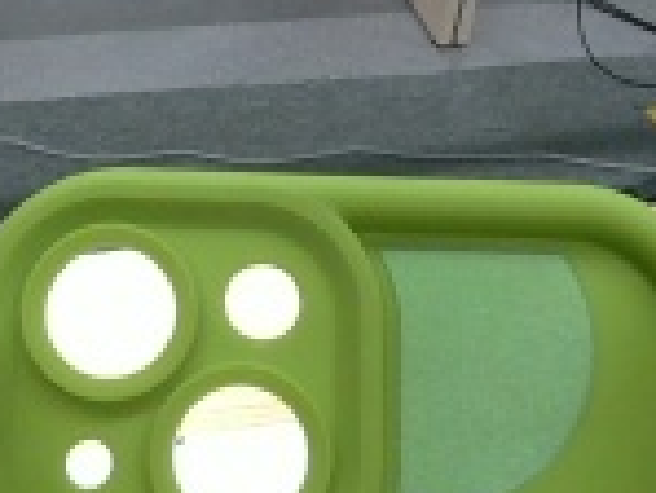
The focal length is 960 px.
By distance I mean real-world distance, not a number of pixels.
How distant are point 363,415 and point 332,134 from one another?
1.43 metres

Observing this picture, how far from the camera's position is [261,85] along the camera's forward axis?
1.58 meters

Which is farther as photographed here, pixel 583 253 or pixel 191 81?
pixel 191 81

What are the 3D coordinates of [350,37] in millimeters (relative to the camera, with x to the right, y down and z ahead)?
(37, -378, 1718)

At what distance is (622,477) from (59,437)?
0.173 ft

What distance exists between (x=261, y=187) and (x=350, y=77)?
1.56m

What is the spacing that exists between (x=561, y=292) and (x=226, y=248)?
33 mm

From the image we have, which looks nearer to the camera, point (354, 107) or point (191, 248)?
point (191, 248)

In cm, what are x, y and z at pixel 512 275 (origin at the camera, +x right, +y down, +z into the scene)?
(1.8, 0.3, 9.5)

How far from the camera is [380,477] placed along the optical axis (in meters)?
0.09

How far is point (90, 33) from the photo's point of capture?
5.479 ft

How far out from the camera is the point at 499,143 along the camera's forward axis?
59.73 inches

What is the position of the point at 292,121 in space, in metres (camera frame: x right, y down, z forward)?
(-0.059, -0.201, 1.522)

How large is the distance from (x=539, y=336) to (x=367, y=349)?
17 millimetres

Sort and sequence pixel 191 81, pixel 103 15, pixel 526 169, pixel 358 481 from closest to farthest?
1. pixel 358 481
2. pixel 526 169
3. pixel 191 81
4. pixel 103 15

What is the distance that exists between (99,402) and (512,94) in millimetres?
1588

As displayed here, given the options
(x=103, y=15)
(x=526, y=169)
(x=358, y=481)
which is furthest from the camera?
(x=103, y=15)

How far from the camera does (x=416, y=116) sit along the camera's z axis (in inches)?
61.12

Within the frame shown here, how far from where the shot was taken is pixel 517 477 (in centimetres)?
9.2

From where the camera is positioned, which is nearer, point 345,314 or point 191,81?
point 345,314

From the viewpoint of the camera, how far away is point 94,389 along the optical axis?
3.47 inches

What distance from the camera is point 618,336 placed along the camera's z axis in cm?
9.5

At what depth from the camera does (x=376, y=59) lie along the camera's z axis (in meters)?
1.67
